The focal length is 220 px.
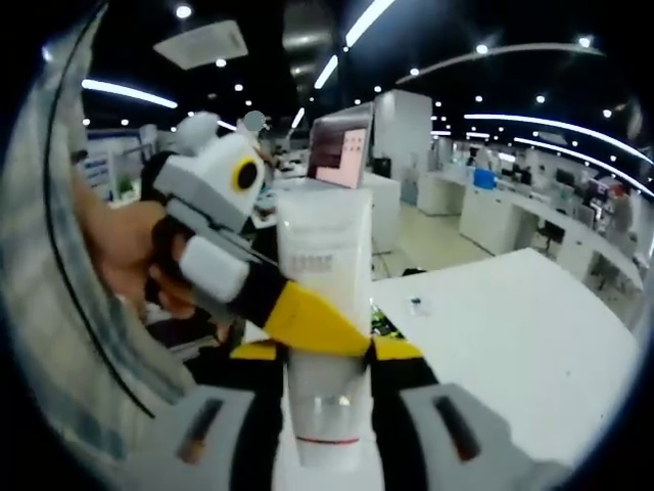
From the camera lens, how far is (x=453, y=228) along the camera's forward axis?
2.816 meters

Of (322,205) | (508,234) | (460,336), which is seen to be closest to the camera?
(322,205)

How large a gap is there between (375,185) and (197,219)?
185.6cm

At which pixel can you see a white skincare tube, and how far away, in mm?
(325, 268), 108 mm

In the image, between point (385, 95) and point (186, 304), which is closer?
point (186, 304)

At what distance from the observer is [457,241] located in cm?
239.1

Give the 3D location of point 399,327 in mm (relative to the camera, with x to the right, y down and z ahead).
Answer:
(138, 162, 374)

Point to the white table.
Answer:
(512, 328)

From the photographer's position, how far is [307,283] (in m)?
0.107

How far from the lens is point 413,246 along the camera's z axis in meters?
2.305

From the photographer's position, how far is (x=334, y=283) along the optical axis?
4.20 inches

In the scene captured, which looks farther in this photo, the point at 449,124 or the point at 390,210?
the point at 449,124

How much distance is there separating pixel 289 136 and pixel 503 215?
4759 mm

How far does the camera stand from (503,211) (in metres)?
1.787

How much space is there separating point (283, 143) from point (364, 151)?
5051 millimetres

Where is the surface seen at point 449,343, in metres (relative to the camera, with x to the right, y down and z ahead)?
(0.227, 0.186, 0.322)

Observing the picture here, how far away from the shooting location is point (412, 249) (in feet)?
7.316

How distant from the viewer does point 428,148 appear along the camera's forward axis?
154.93 inches

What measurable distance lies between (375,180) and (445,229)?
1535 mm
